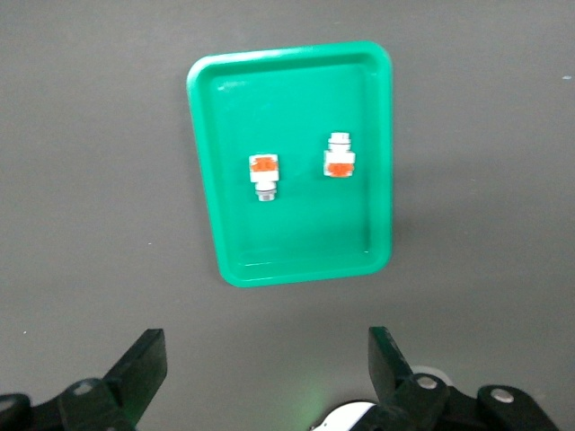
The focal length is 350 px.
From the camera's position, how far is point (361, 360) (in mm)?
637

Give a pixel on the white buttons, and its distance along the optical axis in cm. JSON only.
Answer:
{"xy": [261, 176], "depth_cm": 48.6}

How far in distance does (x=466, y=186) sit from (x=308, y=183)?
0.809 feet

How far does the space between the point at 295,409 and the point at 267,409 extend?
0.176 feet

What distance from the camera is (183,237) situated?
541mm

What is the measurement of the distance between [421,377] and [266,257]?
456mm

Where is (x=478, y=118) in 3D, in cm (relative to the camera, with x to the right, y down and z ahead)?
(27.4, -14.8, 50.3)

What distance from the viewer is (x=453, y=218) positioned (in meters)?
0.553

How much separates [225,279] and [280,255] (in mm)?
93

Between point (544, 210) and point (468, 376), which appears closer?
point (544, 210)

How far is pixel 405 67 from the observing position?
1.561 feet

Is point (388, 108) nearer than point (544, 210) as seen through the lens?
Yes

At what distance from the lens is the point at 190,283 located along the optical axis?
0.568 meters

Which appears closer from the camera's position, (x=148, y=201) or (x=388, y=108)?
(x=388, y=108)

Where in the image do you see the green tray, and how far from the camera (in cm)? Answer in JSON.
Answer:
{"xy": [296, 241], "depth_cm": 55.2}

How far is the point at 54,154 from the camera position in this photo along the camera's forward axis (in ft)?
1.607

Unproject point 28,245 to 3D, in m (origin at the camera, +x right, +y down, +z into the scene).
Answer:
(-0.404, 0.040, 0.532)

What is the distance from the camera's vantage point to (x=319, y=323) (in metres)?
0.606

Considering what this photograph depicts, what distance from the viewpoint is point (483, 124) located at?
0.507 m
